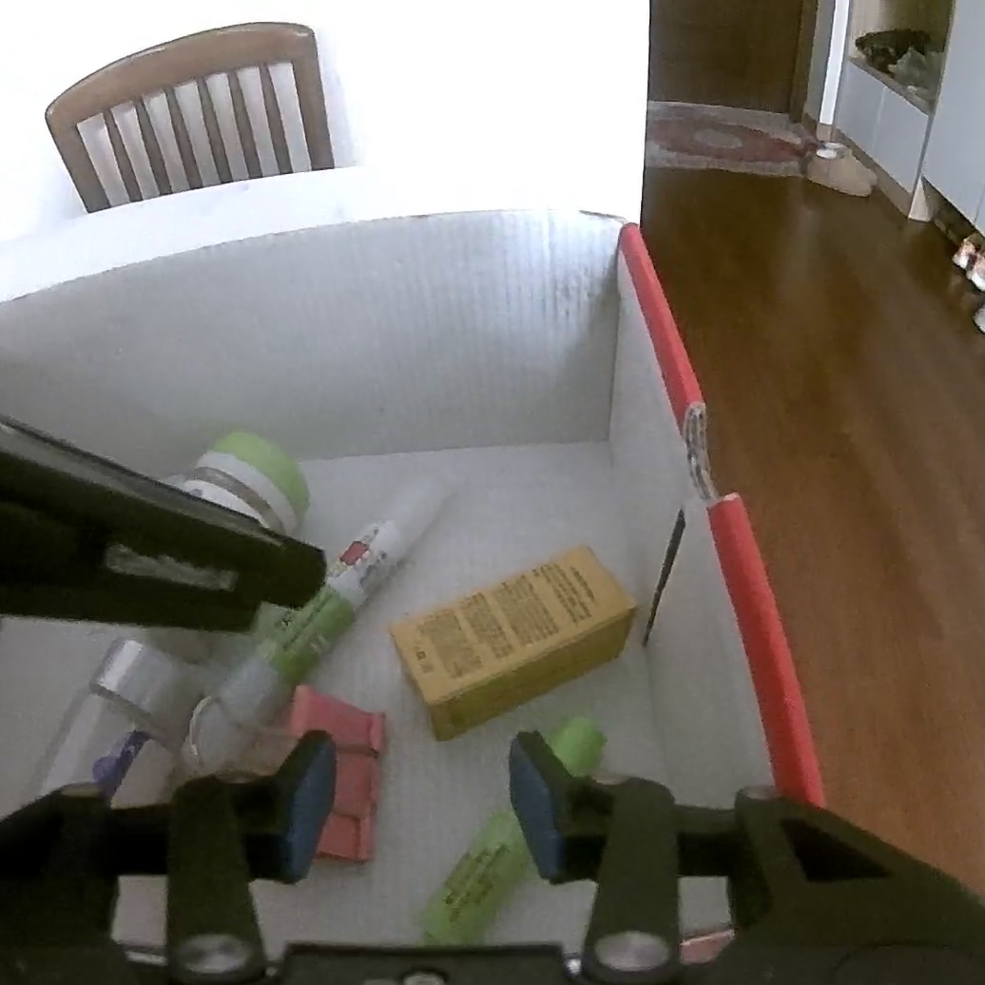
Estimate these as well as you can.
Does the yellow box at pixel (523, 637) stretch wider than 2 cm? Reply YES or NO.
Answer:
YES
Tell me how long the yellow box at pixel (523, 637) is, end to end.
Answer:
Best guess, 7.0 cm.
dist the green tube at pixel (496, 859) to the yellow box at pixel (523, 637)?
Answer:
6.7 cm
